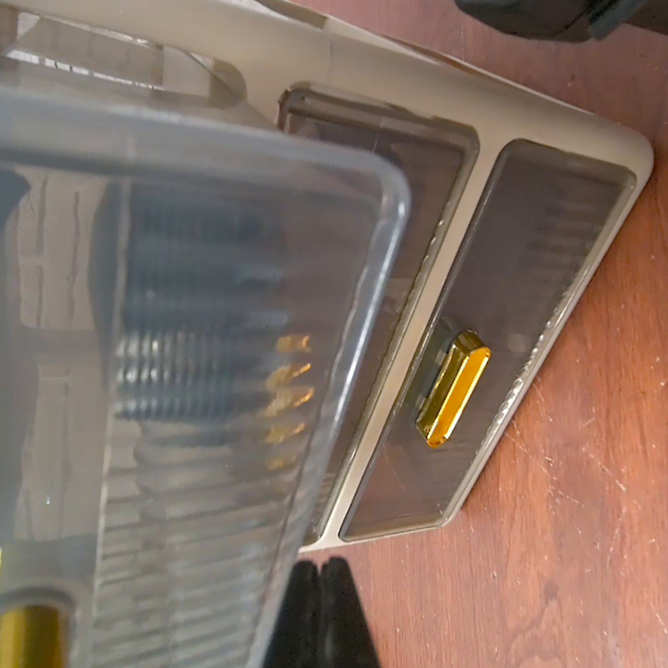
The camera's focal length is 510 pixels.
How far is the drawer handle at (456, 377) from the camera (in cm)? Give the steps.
Actual size ≈ 4.7 cm
Edge pixels: (426, 440), (476, 336)
Size in the image = √((476 - 426)² + (440 - 336)²) = 115 px
Distance = focal length × actual size / size in the image = 510 × 4.7 / 115 = 20.8 cm
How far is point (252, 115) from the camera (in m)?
0.120
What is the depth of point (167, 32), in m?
0.109
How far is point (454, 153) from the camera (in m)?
0.151
